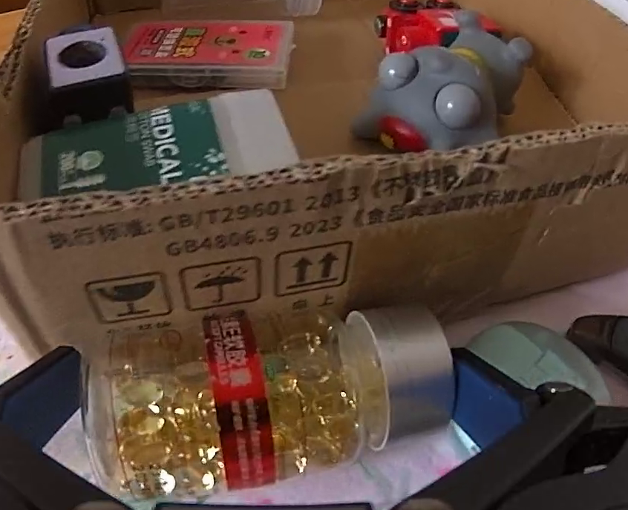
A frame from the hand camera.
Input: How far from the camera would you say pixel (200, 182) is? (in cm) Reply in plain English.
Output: In this image, the depth of pixel (200, 182) is roughly 11.7 centimetres.
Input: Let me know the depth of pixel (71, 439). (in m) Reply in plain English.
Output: From the viewpoint of this photo, pixel (71, 439) is 0.150 metres away.
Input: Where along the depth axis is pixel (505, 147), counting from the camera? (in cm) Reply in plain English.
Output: In camera coordinates, pixel (505, 147) has a depth of 13.1 centimetres.
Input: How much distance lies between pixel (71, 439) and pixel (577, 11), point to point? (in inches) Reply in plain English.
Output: The direct distance between pixel (71, 439) and pixel (577, 11) works out to 10.9 inches.
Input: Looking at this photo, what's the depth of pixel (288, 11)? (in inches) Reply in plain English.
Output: The camera sees pixel (288, 11) at a depth of 11.7 inches.
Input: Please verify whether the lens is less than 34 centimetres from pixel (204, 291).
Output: yep
